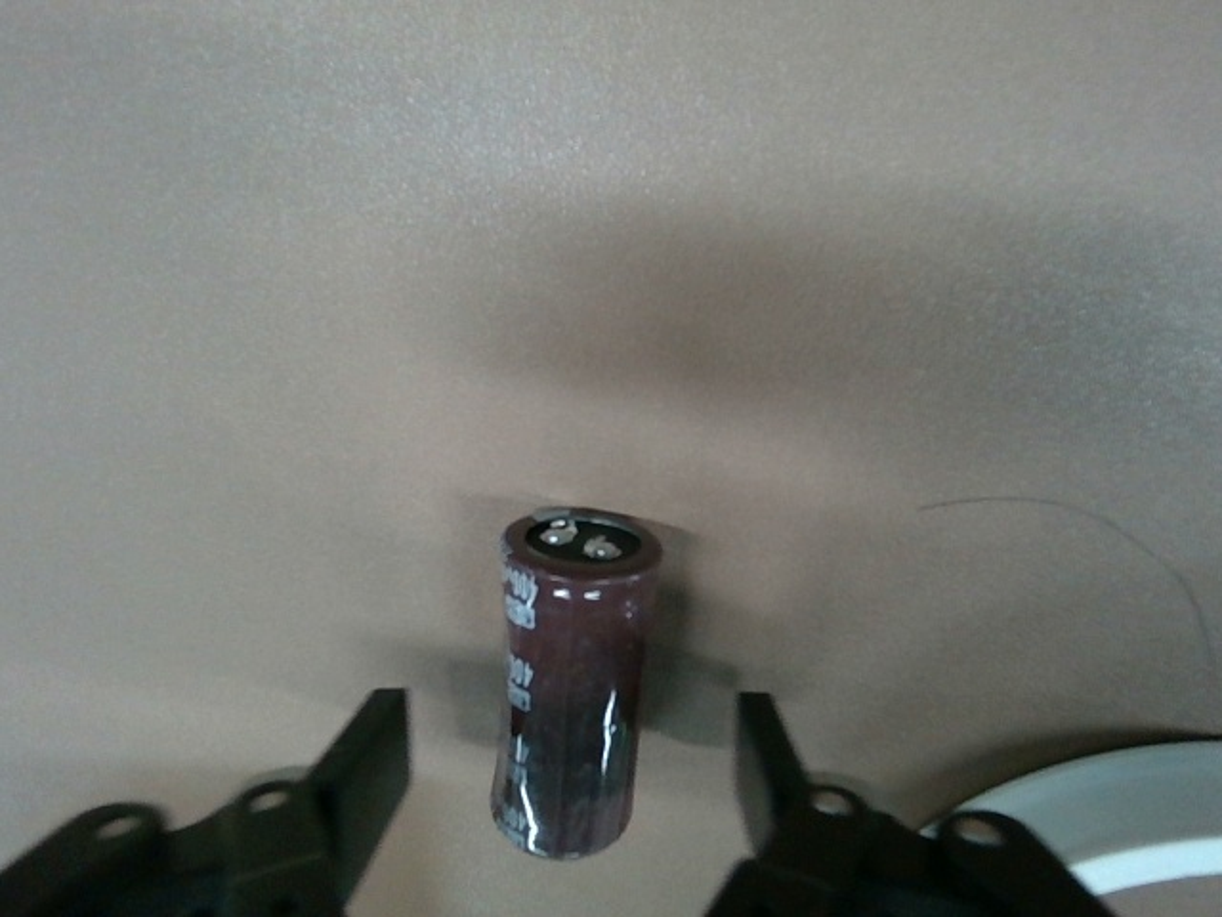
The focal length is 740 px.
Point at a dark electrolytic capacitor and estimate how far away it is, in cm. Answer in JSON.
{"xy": [579, 574], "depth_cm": 12.7}
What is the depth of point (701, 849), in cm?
17.2
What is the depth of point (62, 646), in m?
0.178
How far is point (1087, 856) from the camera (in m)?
0.132
